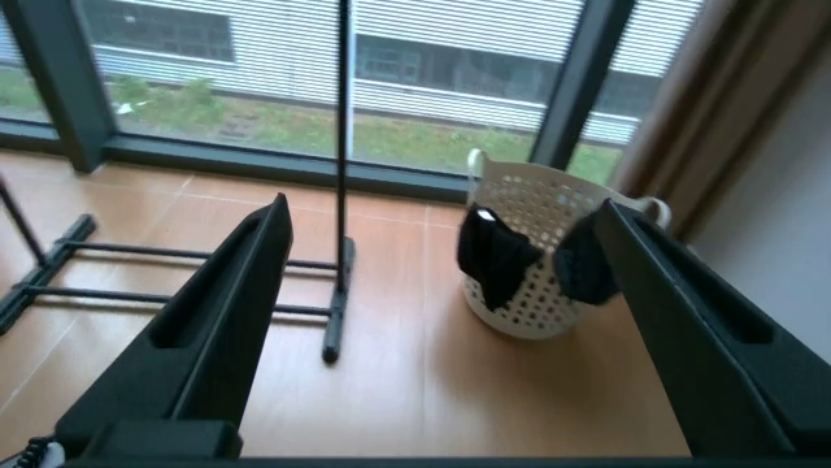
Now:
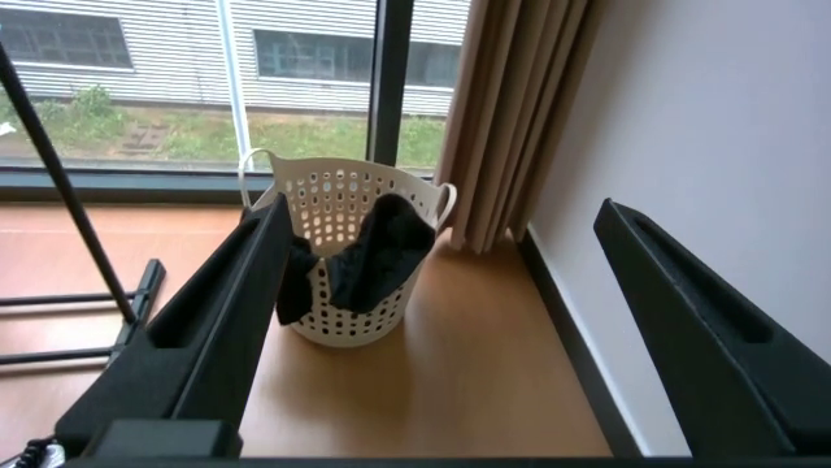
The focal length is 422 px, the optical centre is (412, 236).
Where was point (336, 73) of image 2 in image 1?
[424, 79]
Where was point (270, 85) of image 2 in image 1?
[359, 86]
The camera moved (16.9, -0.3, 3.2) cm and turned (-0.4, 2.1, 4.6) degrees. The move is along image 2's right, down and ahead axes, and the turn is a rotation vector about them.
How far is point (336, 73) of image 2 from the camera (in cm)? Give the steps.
In image 1: (424, 79)
Lens distortion: small
Without the rotation = (424, 79) rotated by (0.4, -2.1, -4.6) degrees = (396, 76)
Shift in x = 396 - 336 = 60 px
Pixels from centre = 396 - 412 = -16 px
Depth = (focal length * move right - pixels from centre * move ahead) / shift = (422 * 16.9 - (-16) * 3.2) / 60 = (7131.8 - (-51.2)) / 60 = 7183 / 60 = 119.7 cm
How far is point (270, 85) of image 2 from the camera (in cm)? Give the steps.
In image 1: (359, 86)
Lens distortion: small
Without the rotation = (359, 86) rotated by (0.4, -2.1, -4.6) degrees = (331, 87)
Shift in x = 331 - 270 = 61 px
Pixels from centre = 331 - 412 = -81 px
Depth = (focal length * move right - pixels from centre * move ahead) / shift = (422 * 16.9 - (-81) * 3.2) / 61 = (7131.8 - (-259.2)) / 61 = 7391 / 61 = 121.2 cm
